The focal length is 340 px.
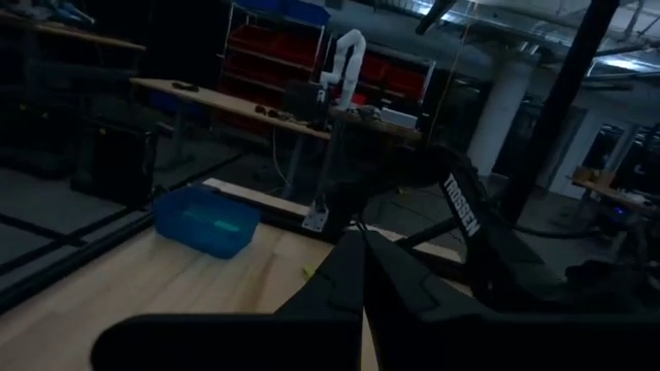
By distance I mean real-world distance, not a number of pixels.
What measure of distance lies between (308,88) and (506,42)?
3.719 meters

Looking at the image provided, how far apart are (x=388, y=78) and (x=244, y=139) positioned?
194.4 cm

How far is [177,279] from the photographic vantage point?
0.547 m

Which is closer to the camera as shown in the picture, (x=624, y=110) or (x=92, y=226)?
(x=92, y=226)

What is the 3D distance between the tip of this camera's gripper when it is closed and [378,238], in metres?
0.013

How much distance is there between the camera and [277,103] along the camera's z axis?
3840mm

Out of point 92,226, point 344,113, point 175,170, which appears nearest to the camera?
point 92,226

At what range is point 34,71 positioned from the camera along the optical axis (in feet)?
8.933

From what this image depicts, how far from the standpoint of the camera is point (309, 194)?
335.9 centimetres

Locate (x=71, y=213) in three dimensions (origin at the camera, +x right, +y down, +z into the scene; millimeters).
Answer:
(-1638, 159, 2076)

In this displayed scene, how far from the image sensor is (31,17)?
2.773 m

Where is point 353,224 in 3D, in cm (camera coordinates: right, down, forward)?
(5.2, 8.8, 82.8)

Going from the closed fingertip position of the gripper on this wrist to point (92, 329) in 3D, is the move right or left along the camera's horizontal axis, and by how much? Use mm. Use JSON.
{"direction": "left", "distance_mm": 314}

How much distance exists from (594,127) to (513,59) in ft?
5.470

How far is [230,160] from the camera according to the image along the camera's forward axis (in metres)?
3.761

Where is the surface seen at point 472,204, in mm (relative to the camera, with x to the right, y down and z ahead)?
(169, 19, 402)

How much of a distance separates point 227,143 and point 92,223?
235.5 cm

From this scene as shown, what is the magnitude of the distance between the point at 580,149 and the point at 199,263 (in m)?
6.252

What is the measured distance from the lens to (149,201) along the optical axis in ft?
8.125

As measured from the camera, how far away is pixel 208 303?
51.5 cm

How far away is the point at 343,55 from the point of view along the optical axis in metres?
2.533

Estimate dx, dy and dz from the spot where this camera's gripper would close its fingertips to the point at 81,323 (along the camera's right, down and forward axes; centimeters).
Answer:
(-33.0, 15.3, 31.3)

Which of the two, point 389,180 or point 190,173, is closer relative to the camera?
point 389,180

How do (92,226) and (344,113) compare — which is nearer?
(92,226)

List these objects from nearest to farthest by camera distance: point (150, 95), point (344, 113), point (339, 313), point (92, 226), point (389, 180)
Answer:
point (339, 313) → point (389, 180) → point (92, 226) → point (344, 113) → point (150, 95)

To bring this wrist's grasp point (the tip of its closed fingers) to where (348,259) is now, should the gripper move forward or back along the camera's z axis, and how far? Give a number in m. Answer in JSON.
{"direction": "back", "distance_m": 0.027}

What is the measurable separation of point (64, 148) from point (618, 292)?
3.037 metres
